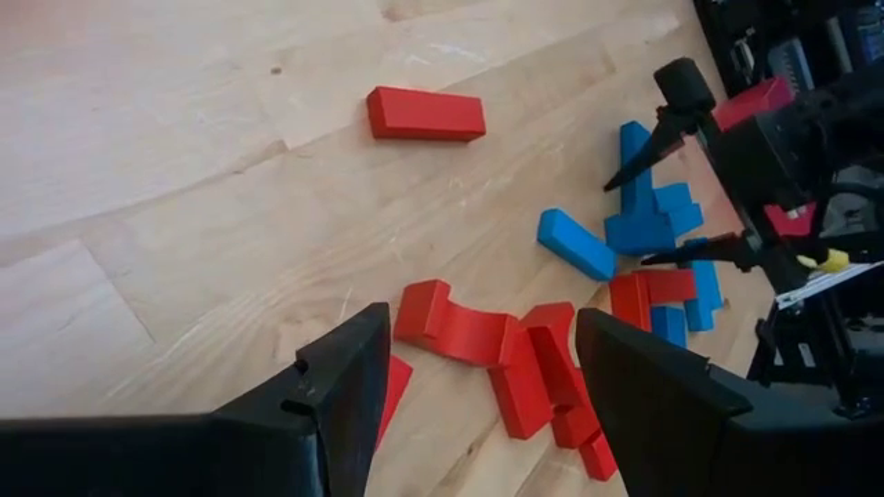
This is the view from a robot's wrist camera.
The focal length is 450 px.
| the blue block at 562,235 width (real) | 2.9 centimetres |
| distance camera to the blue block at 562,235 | 32.1 centimetres |
